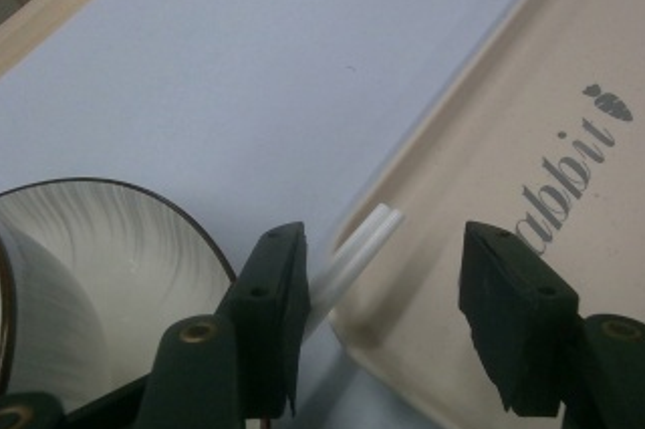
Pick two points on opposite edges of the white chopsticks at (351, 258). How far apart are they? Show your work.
Real size: about 3.0 cm
Endpoints: (311, 309), (392, 209)
Size in the image = sqrt((392 - 311)^2 + (309 - 209)^2) = 129 px
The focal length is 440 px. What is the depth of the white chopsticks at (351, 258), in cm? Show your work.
Distance = focal length * real size / size in the image = 440 * 3.0 / 129 = 10.2 cm
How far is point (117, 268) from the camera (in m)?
0.161
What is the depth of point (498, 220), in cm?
14.5
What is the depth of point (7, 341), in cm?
8.0
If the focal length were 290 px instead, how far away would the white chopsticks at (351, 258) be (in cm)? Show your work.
Distance = focal length * real size / size in the image = 290 * 3.0 / 129 = 6.7 cm
